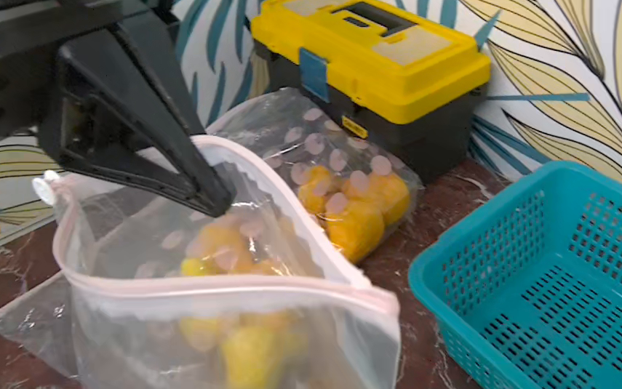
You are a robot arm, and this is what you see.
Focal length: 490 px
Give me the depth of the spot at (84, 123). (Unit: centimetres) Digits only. 22.1
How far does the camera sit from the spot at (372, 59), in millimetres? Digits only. 602
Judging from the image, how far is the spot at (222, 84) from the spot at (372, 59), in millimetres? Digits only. 370
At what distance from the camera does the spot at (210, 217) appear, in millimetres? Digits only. 217
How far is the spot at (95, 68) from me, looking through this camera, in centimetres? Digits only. 19.5
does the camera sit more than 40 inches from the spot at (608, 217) No.
